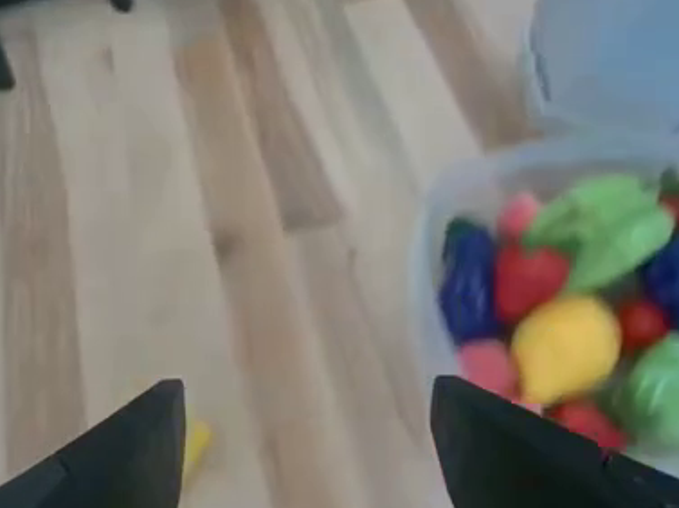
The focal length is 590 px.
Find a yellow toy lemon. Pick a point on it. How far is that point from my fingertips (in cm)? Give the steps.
Where the fingertips would meet: at (310, 399), depth ≈ 10.9 cm
Yellow toy lemon: at (566, 339), depth ≈ 25.2 cm
Forward = object depth - fingertip depth = 25.2 - 10.9 = 14.3 cm
Right of the fingertips ≈ 12.4 cm
Down from the fingertips ≈ -0.1 cm
Total distance = sqrt(forward^2 + right^2 + down^2) = sqrt(14.3^2 + 12.4^2 + (-0.1)^2) = 18.9 cm
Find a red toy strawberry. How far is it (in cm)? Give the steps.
Position in the image: (530, 278)
Edge pixels: (527, 313), (534, 250)
Apparent size = sqrt((534 - 527)^2 + (313 - 250)^2) = 63 px
Real size ≈ 2.9 cm
Depth = focal length * real size / apparent size = 590 * 2.9 / 63 = 27.2 cm
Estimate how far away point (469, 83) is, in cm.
38.6
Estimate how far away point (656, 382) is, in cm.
24.1
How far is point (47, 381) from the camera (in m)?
0.332
